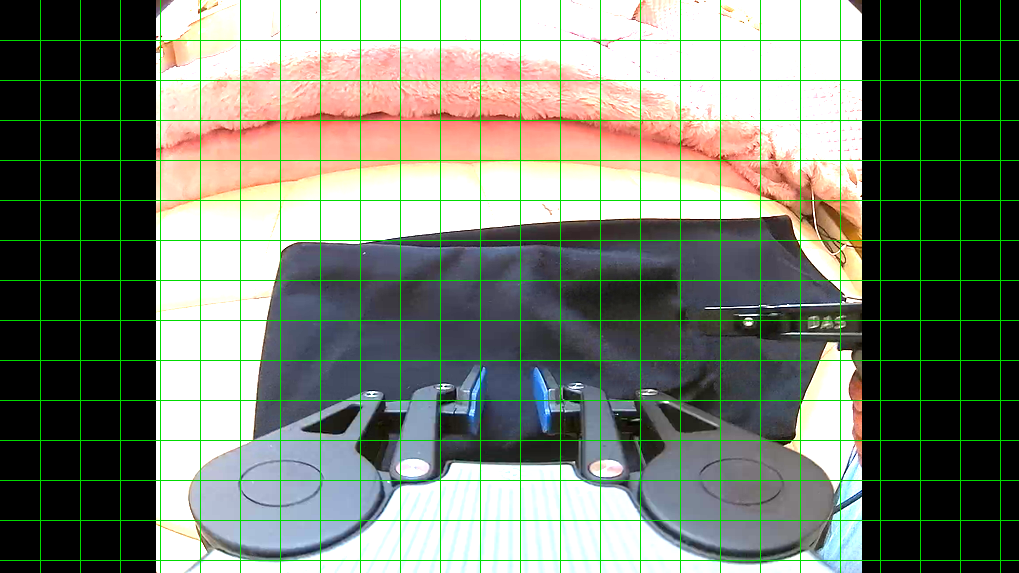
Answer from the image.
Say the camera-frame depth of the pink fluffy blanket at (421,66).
30.8 centimeters

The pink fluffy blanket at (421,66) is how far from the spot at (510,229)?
24.2 centimeters

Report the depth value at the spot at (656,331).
20.9 centimeters

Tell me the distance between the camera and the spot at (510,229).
26.1 centimeters

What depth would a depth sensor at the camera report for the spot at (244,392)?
15.1 centimeters

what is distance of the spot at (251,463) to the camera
4.9 centimeters

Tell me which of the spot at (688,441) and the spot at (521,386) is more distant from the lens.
The spot at (521,386)

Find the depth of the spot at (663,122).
44.6 centimeters

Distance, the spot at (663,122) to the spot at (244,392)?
61.4 centimeters

